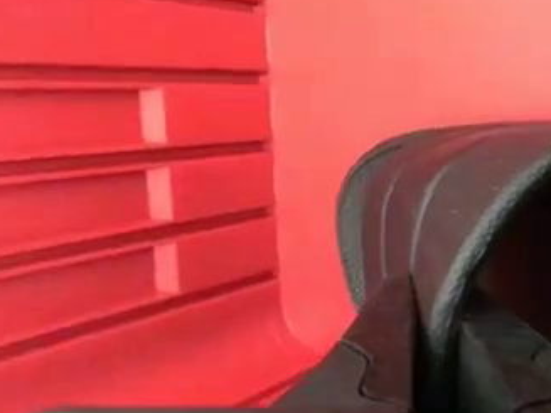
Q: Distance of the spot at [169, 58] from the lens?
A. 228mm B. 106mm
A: A.
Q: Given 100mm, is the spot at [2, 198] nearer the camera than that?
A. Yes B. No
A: B.
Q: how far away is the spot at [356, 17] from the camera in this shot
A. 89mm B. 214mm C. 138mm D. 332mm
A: B.
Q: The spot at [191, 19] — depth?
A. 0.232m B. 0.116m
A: A.
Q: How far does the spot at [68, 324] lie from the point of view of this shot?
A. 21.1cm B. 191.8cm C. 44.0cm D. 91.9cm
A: A.
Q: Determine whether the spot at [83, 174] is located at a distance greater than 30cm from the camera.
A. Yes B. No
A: B.
